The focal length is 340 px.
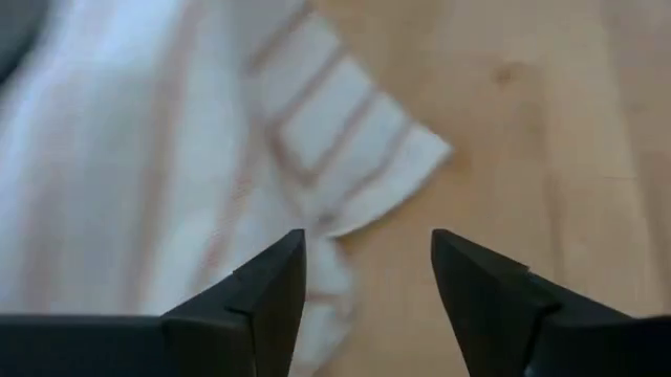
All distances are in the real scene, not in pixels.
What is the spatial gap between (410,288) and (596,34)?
0.799ft

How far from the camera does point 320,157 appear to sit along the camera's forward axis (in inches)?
9.50

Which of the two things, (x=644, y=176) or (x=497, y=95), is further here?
(x=497, y=95)

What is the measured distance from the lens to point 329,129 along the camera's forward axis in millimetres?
251

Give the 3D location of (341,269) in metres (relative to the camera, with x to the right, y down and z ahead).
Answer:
(0.002, 0.046, 0.201)

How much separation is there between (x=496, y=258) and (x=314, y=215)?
0.490 feet

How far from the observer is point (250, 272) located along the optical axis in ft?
0.250

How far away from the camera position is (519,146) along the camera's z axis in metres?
0.221

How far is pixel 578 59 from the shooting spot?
0.247 m

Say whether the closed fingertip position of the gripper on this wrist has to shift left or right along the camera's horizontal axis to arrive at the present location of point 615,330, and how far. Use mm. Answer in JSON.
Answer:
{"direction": "right", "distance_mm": 26}

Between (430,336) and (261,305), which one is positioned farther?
(430,336)

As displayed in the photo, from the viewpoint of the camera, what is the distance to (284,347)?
0.267 feet

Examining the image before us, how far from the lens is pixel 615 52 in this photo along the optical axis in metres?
0.244

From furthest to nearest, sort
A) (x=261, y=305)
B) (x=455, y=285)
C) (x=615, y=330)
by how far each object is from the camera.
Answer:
(x=455, y=285) > (x=261, y=305) > (x=615, y=330)

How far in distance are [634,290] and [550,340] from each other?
6.52 inches

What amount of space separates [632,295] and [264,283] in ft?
0.640

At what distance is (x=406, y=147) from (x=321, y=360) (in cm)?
14.4

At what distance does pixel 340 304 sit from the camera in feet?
0.630

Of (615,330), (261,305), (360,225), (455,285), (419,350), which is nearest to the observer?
(615,330)

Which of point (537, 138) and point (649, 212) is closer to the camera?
point (649, 212)

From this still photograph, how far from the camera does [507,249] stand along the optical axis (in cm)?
19.1

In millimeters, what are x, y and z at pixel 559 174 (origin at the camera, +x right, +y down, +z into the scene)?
(136, -11, 207)

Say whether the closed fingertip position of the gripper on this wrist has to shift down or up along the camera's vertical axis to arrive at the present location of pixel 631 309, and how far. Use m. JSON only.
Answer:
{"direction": "down", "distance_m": 0.039}

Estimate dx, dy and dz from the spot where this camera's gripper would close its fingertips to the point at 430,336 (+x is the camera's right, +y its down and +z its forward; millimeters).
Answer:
(38, 56, 66)

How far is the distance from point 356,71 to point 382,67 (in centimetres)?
2.1

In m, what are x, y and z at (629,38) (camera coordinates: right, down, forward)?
(0.215, -0.114, 0.249)

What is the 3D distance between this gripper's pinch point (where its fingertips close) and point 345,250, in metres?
0.099
